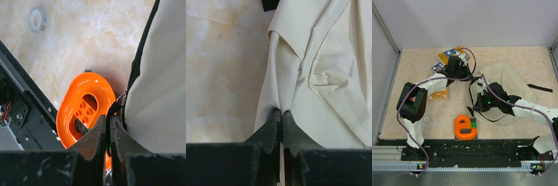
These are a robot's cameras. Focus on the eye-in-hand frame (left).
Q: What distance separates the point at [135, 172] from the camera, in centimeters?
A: roughly 3 cm
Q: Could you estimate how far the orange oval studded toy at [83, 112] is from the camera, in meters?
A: roughly 0.26 m
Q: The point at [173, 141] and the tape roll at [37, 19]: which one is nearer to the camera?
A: the point at [173, 141]
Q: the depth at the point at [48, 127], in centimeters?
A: roughly 36 cm
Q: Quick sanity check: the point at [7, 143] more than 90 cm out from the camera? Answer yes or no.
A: no
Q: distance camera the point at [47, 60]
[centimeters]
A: roughly 35 cm
